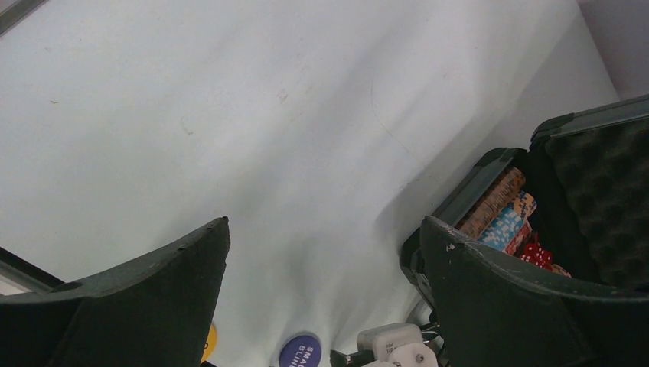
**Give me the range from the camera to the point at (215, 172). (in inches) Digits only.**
12

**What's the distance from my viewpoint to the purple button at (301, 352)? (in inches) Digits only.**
14

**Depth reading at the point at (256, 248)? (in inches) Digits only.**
13

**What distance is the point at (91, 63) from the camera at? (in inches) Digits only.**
10

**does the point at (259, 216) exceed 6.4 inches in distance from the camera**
Yes

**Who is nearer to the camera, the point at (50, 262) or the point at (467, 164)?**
point at (50, 262)

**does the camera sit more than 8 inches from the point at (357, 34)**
Yes

